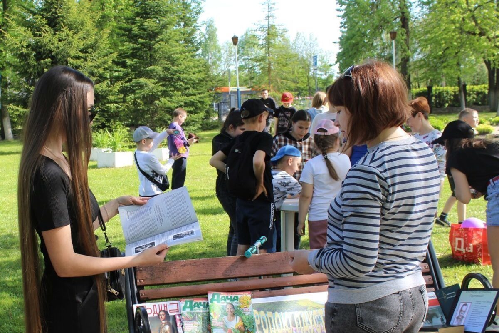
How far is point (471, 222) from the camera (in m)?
5.328
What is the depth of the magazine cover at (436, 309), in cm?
272.5
